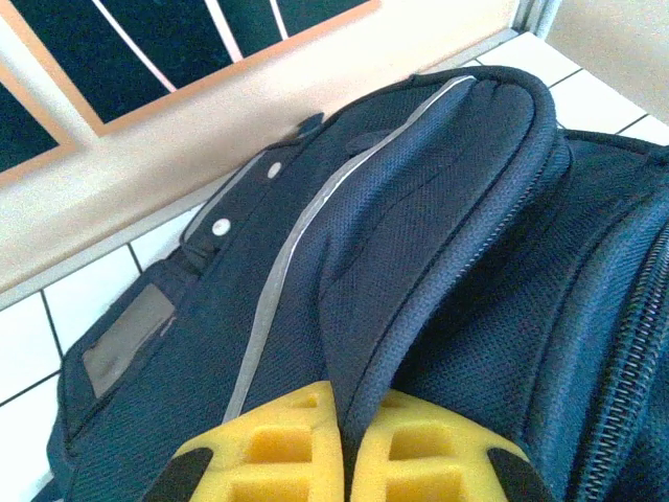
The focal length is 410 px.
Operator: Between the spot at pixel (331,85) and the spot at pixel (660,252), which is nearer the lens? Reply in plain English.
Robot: For the spot at pixel (660,252) versus the spot at pixel (331,85), closer to the camera is the spot at pixel (660,252).
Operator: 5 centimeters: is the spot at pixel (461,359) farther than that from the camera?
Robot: yes
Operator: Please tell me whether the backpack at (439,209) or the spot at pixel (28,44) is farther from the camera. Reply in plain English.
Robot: Between the backpack at (439,209) and the spot at pixel (28,44), the object deeper in the scene is the spot at pixel (28,44).
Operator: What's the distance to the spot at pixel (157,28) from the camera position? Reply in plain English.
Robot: Measured from the camera, the spot at pixel (157,28) is 35.1 centimeters away.
